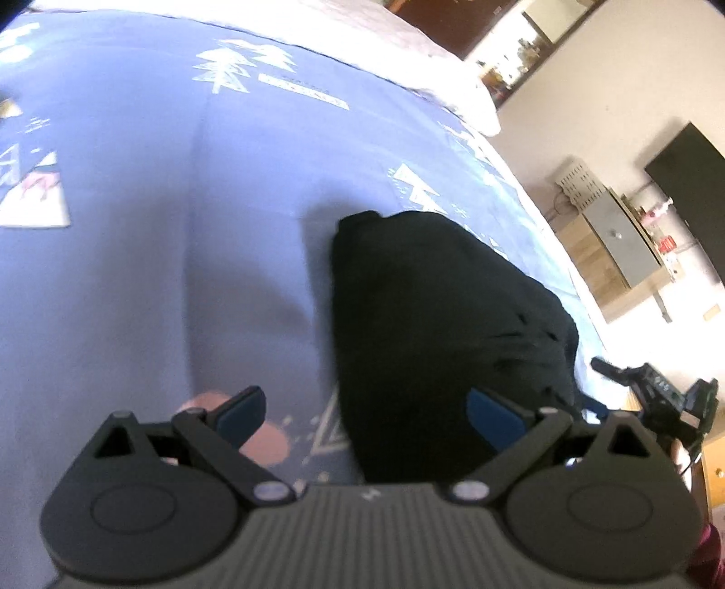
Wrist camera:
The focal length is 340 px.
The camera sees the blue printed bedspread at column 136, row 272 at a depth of 17 centimeters.
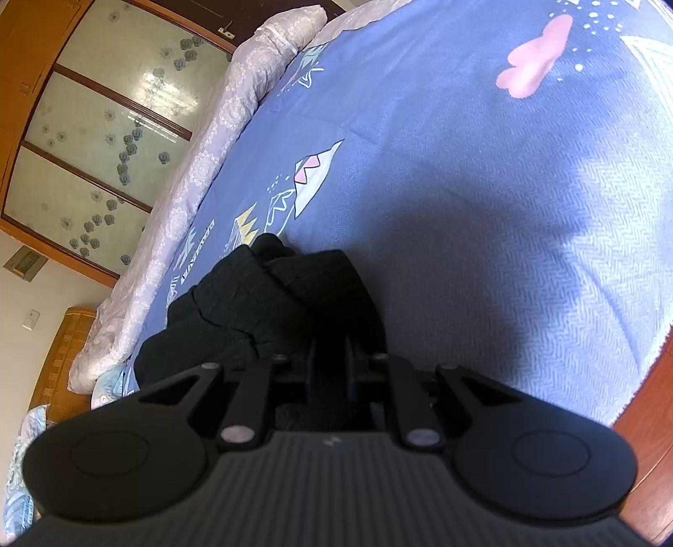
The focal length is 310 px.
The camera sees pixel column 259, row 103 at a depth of 89 centimeters.
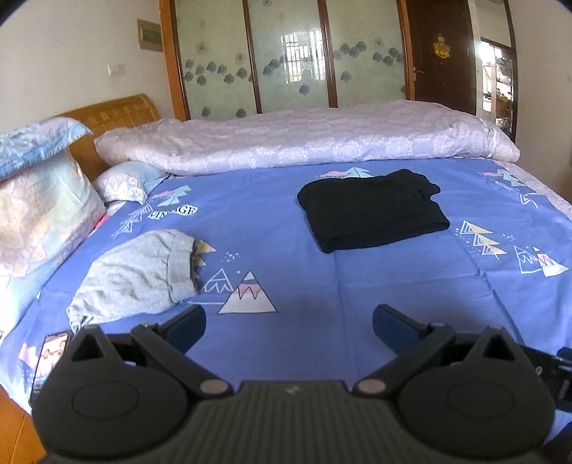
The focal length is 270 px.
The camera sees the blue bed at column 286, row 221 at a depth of 59 centimeters.
